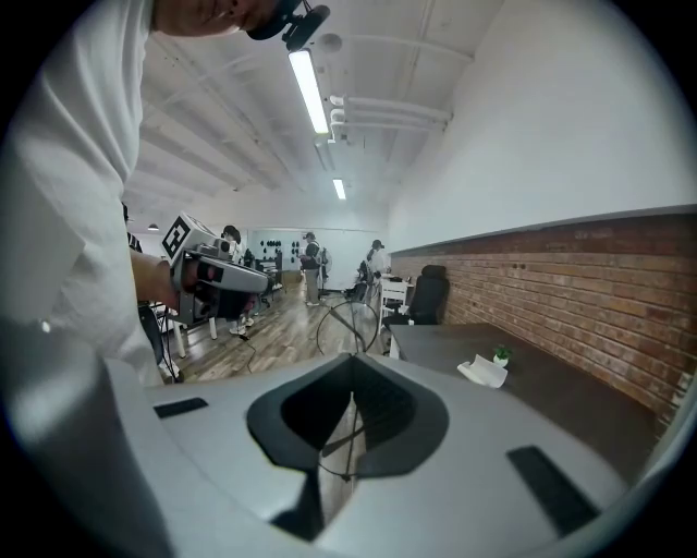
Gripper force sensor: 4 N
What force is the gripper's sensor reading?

4 N

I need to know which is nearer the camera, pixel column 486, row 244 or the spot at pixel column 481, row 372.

The spot at pixel column 481, row 372.

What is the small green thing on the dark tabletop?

A small potted plant

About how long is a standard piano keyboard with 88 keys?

About 1.2 metres

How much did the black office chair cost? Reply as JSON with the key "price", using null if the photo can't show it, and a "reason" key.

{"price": null, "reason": "The photo can't show what the chair cost."}

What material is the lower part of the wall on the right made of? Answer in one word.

Brick

